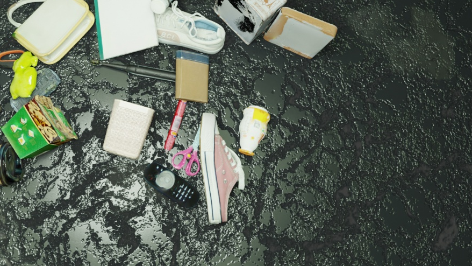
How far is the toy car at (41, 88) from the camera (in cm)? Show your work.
Edge pixels: (54, 71), (15, 111)
True span ~ 12.5 cm
Apparent span = sqrt((54 - 15)**2 + (111 - 71)**2) = 56 px
Focal length ~ 490 px
Distance from the camera = focal length * true span / apparent span = 490 * 12.5 / 56 = 109.4 cm
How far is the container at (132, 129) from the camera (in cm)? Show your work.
Edge pixels: (135, 103), (120, 155)
True span ~ 11.8 cm
Apparent span = sqrt((135 - 120)**2 + (155 - 103)**2) = 54 px
Distance from the camera = focal length * true span / apparent span = 490 * 11.8 / 54 = 107.1 cm
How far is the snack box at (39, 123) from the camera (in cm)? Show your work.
Edge pixels: (11, 145), (63, 113)
True span ~ 13.2 cm
Apparent span = sqrt((63 - 11)**2 + (145 - 113)**2) = 61 px
Distance from the camera = focal length * true span / apparent span = 490 * 13.2 / 61 = 106.0 cm
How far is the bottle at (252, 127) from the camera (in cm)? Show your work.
Edge pixels: (259, 106), (245, 154)
True span ~ 11.4 cm
Apparent span = sqrt((259 - 245)**2 + (154 - 106)**2) = 50 px
Distance from the camera = focal length * true span / apparent span = 490 * 11.4 / 50 = 111.7 cm
